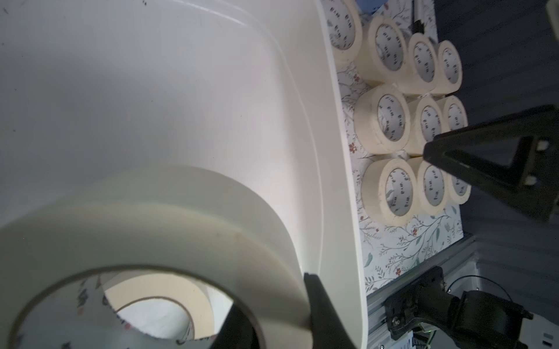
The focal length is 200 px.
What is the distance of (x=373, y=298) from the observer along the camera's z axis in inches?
13.84

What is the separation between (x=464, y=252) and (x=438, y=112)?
1.168 ft

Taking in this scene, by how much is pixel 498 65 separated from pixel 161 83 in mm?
769

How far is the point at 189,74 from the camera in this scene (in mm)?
230

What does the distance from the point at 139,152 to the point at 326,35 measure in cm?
23.4

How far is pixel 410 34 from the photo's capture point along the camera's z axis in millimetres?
466

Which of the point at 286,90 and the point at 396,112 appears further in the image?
the point at 396,112

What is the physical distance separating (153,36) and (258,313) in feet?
0.89

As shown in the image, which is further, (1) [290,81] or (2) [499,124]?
(1) [290,81]

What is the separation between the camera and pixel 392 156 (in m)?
0.40

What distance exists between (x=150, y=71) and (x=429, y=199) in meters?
0.51

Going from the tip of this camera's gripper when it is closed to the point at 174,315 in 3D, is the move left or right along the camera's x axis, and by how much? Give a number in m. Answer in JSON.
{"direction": "left", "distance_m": 0.110}

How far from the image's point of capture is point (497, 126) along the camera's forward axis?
0.14m

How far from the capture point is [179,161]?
0.22m

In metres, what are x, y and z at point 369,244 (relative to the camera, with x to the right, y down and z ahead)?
(0.165, 0.121, 0.357)

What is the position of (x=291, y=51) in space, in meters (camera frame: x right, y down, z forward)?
(0.016, -0.152, 0.261)

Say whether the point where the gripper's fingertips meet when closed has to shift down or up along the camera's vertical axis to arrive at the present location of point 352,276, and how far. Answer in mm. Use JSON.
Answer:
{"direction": "down", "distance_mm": 58}

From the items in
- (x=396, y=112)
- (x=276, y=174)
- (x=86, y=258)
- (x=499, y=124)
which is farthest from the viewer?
(x=396, y=112)

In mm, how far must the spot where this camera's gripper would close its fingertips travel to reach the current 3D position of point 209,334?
151

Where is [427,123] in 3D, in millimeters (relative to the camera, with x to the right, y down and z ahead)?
(320, -102, 421)

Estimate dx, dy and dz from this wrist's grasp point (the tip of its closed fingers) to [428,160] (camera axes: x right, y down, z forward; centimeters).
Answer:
(13.7, -6.2, 8.5)

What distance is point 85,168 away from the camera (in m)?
0.18

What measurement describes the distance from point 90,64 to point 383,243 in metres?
0.48

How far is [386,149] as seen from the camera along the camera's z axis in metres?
0.35

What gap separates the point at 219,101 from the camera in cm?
24.5

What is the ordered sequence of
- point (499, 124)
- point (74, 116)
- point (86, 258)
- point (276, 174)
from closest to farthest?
point (86, 258) < point (499, 124) < point (74, 116) < point (276, 174)
